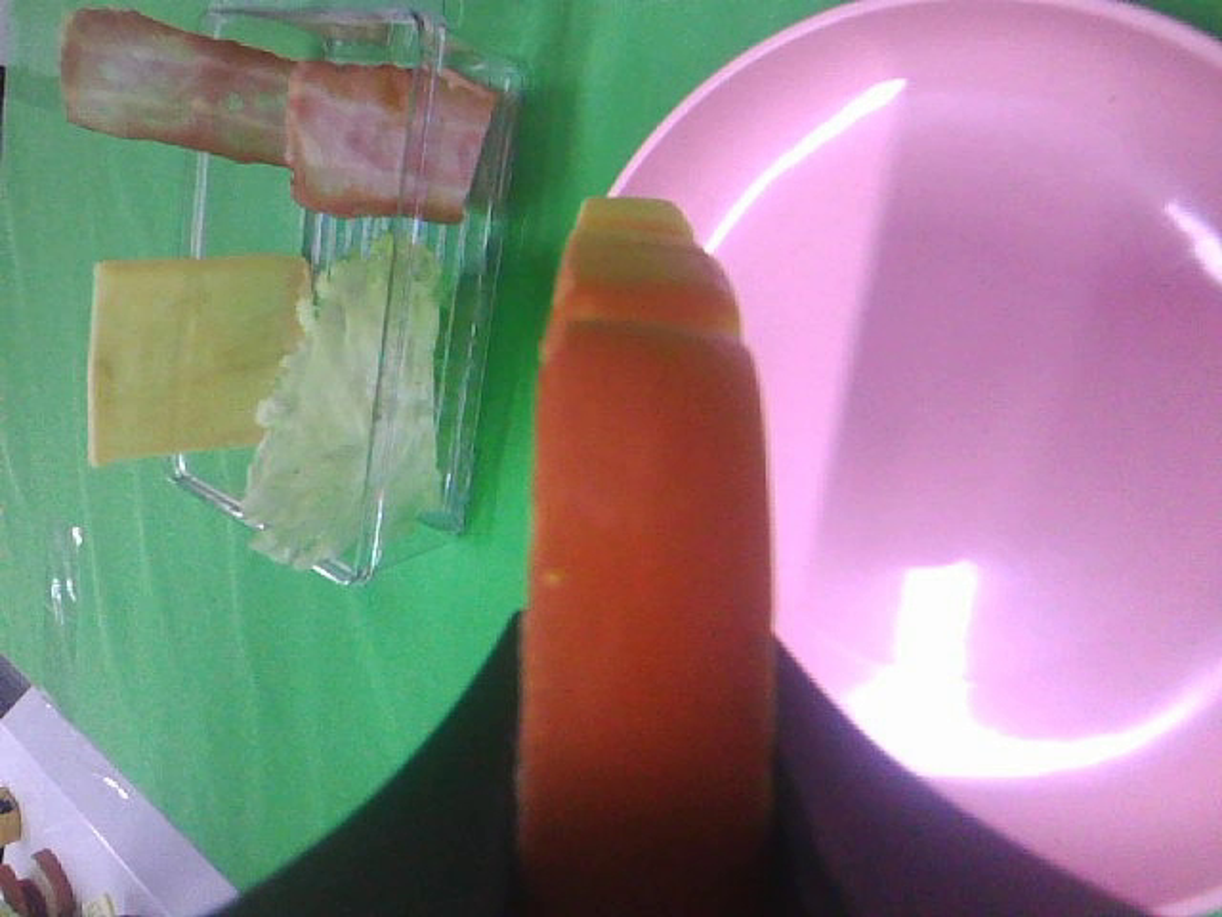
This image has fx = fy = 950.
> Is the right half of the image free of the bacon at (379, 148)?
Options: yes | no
yes
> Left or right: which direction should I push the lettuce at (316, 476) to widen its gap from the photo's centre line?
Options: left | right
left
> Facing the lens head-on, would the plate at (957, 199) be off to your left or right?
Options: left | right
left
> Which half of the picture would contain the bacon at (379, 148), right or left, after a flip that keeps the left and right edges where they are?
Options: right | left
left
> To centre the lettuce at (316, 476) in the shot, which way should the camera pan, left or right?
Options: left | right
left
